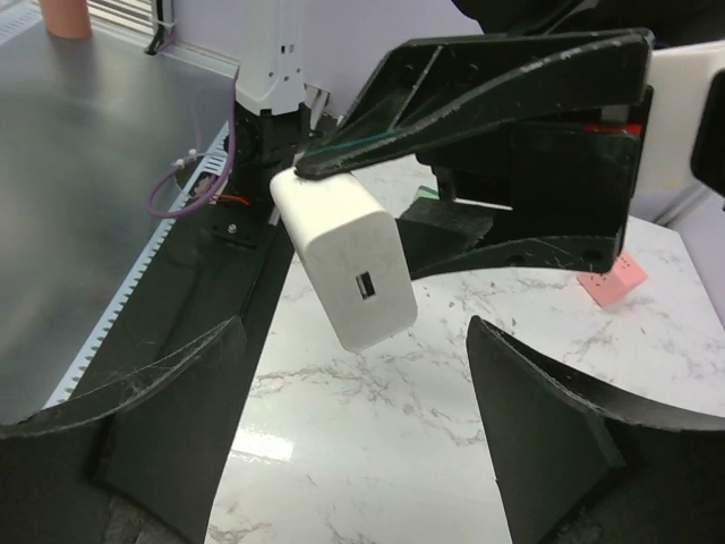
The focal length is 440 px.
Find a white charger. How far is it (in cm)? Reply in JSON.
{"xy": [346, 238], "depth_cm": 13.6}
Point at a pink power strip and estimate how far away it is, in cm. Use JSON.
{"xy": [607, 288], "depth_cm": 65.3}
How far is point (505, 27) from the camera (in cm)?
23.7
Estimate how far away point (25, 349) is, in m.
0.406
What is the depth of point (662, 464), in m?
0.055
